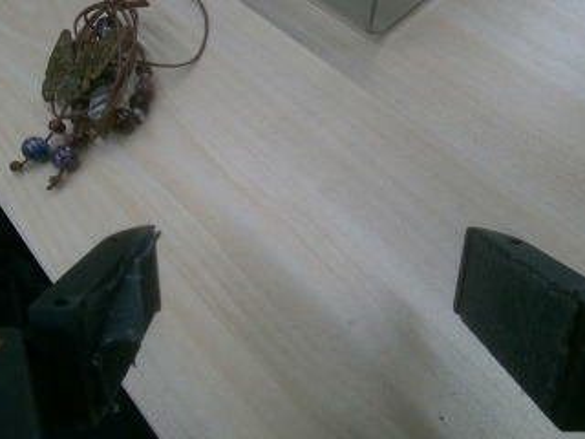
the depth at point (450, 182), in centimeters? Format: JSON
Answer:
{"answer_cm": 15}
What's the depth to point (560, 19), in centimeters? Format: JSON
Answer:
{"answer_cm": 17}
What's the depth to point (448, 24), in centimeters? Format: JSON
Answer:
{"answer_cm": 17}
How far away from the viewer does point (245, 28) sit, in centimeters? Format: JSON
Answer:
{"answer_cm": 18}
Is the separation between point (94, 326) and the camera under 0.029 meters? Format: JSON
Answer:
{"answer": false}
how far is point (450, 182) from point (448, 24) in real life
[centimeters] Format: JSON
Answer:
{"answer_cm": 8}
